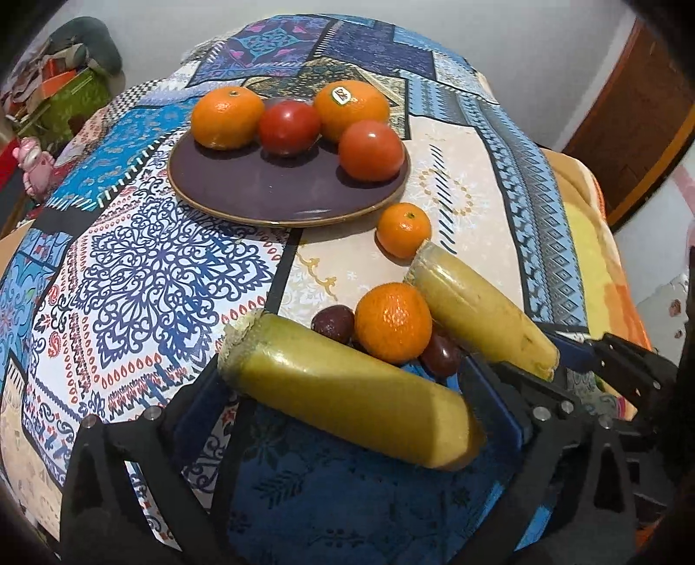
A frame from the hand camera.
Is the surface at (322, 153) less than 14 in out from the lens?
yes
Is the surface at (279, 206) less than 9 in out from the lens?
yes
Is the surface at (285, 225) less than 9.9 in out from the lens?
yes
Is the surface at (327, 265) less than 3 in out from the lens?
no
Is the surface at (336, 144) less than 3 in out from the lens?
no
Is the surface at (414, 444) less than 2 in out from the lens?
no
